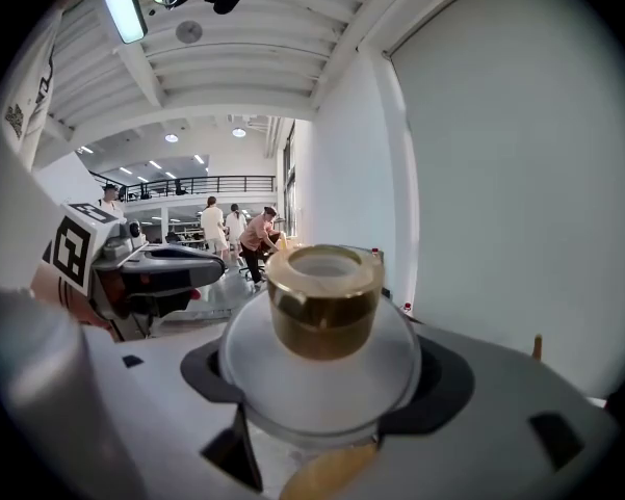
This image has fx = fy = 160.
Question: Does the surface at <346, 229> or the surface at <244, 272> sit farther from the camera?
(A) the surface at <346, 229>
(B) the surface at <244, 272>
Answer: (B)

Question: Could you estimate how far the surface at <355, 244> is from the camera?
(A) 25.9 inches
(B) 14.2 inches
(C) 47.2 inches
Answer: (C)

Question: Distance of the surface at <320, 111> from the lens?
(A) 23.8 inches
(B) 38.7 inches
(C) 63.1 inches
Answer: (C)

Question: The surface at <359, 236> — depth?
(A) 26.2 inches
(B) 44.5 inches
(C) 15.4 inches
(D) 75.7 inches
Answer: (B)

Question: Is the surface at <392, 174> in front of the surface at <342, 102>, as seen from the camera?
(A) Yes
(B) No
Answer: (A)

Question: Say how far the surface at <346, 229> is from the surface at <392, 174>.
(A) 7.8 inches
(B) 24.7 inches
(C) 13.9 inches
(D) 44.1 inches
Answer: (B)

